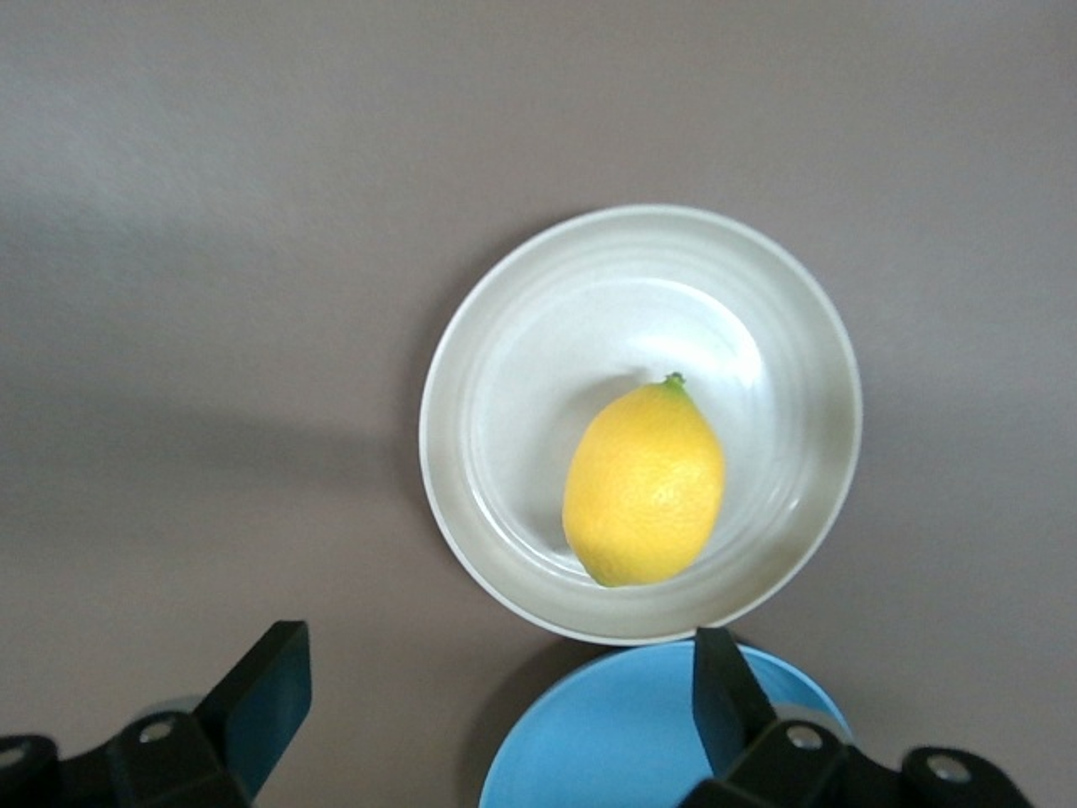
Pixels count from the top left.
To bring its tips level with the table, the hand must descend 14.8 centimeters.
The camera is 29.8 centimeters above the table.
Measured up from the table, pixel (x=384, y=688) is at 0.0 centimeters.
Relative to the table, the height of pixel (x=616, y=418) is 4.3 centimeters.
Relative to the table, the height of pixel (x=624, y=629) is 1.8 centimeters.
